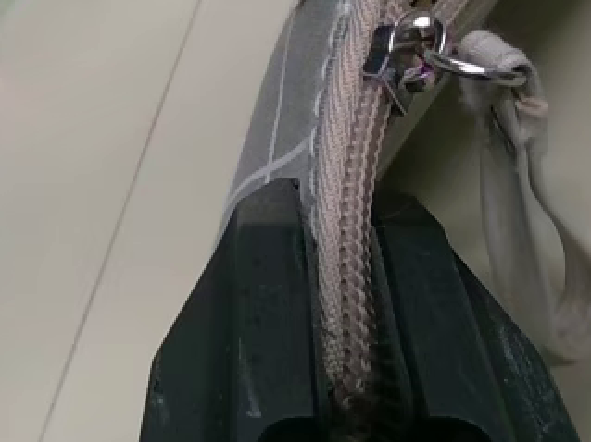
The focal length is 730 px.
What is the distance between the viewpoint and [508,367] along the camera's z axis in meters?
0.067

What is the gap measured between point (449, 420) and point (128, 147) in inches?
9.99

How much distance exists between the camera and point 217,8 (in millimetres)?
305

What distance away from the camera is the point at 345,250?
2.90 inches

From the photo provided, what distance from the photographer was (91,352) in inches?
9.54

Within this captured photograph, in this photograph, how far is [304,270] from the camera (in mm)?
72

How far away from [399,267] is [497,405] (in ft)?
0.050

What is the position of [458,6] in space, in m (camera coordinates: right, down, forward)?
(0.021, -0.028, 0.096)

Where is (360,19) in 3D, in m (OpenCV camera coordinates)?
(0.007, -0.023, 0.082)

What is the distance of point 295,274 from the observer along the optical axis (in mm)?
71

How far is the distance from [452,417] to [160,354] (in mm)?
26

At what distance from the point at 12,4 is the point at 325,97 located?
580 mm

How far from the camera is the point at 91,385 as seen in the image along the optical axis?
233 mm

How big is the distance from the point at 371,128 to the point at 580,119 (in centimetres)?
8.9

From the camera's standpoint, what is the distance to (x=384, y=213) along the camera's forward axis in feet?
0.260

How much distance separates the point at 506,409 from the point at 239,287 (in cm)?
2.5

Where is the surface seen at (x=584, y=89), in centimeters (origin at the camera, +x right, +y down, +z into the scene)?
(6.0, -2.8, 15.5)

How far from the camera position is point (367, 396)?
71 mm
